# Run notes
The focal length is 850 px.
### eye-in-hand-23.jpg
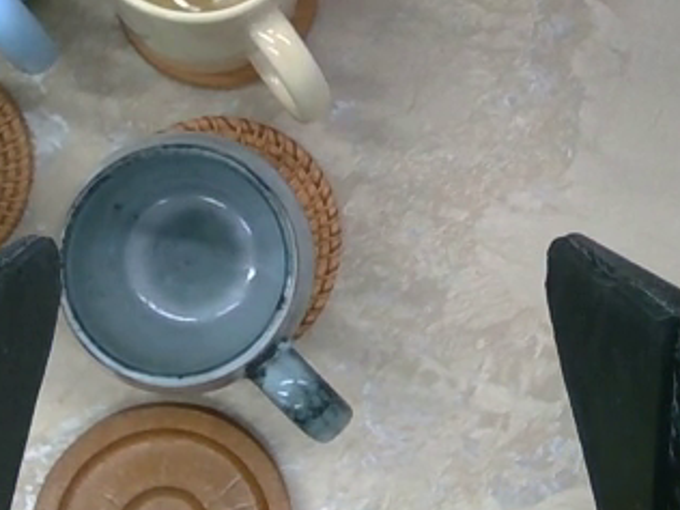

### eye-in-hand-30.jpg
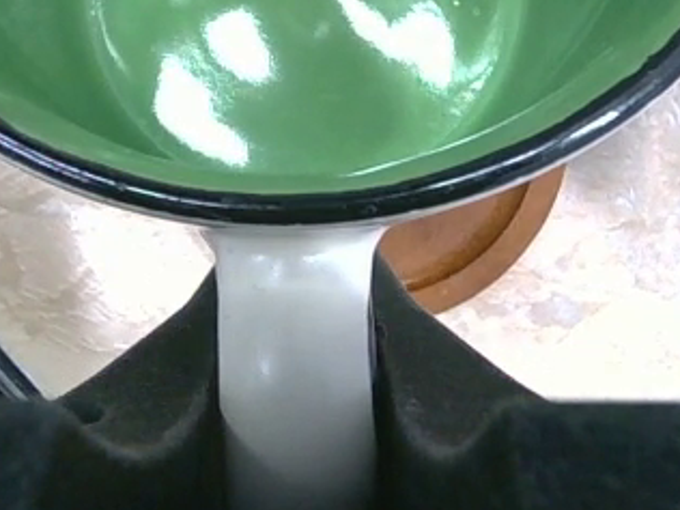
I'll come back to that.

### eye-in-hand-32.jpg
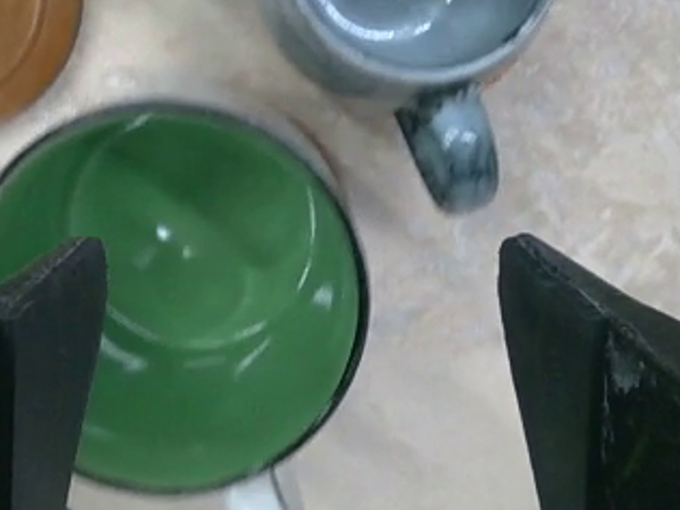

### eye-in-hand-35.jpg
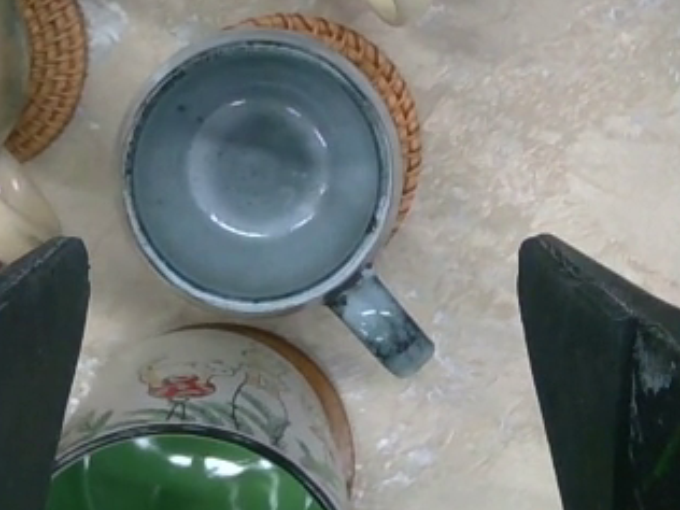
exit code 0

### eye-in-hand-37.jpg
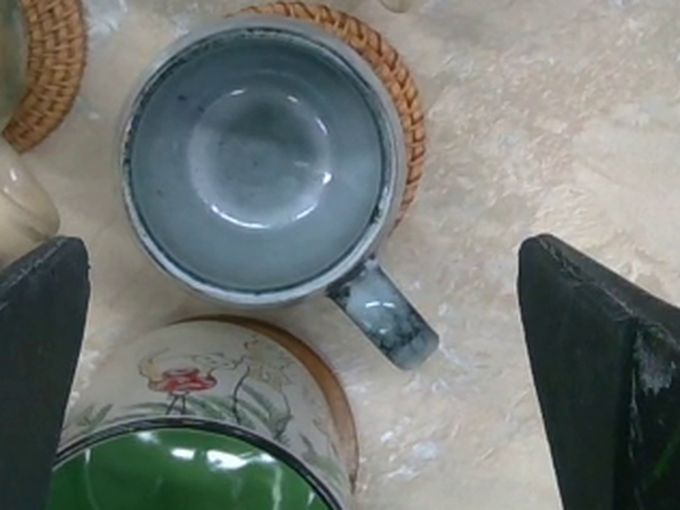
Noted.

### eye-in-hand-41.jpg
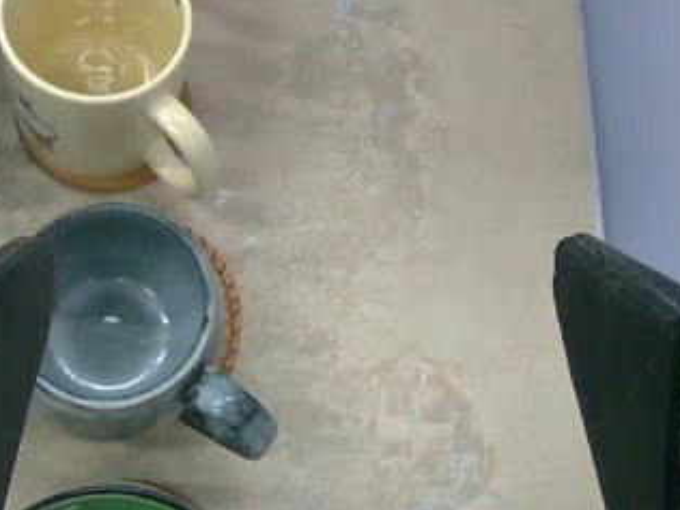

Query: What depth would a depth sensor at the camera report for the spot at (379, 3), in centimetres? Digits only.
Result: 49.8
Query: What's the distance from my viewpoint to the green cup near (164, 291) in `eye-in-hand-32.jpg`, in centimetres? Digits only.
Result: 31.6
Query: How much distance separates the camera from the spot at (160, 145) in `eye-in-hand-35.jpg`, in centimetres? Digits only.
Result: 28.4
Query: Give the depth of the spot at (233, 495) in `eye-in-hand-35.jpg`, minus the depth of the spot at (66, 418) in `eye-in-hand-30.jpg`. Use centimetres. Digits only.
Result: 29.6
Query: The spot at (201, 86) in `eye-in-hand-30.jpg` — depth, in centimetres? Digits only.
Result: 16.3
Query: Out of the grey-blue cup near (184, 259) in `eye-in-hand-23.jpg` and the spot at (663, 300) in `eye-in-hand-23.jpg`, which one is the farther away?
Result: grey-blue cup near (184, 259) in `eye-in-hand-23.jpg`
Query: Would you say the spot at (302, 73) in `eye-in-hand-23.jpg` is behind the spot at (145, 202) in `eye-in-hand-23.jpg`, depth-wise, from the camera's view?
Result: No.
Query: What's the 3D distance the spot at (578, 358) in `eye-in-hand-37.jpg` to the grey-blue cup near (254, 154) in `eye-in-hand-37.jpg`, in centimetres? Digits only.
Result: 21.3
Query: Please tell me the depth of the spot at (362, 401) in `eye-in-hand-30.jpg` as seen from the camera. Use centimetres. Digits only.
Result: 8.4
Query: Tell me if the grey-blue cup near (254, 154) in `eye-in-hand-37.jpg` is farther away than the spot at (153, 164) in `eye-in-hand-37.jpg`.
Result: Yes.
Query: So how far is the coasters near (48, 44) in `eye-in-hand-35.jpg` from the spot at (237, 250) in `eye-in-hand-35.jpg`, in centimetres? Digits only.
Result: 11.0
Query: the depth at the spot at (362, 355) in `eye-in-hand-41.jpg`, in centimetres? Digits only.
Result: 44.1
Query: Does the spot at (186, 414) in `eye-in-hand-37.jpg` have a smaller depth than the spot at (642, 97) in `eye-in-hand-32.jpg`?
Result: Yes.
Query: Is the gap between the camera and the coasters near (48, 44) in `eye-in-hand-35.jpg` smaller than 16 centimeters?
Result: No.
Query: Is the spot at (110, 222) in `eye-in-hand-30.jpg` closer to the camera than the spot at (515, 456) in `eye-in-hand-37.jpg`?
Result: Yes.
